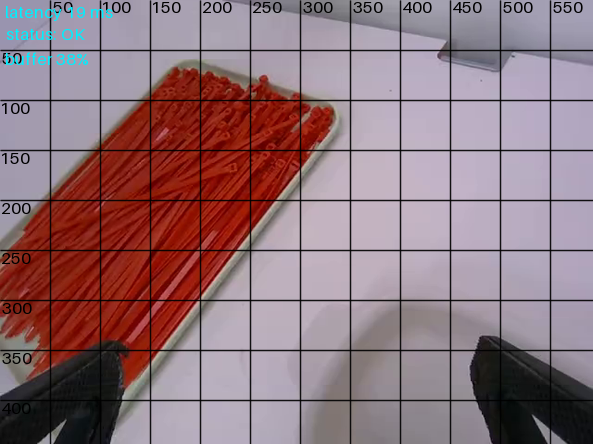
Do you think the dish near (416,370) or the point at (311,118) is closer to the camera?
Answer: the dish near (416,370)
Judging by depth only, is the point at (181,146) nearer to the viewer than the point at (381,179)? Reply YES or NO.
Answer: NO
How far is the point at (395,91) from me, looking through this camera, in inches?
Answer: roughly 14.6 in
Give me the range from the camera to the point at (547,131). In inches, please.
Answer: roughly 12.0 in
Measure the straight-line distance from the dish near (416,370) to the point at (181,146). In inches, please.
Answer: roughly 12.1 in
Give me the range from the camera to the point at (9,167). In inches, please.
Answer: roughly 18.8 in
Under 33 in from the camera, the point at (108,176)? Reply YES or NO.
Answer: YES
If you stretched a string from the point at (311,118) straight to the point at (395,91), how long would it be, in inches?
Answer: roughly 3.6 in
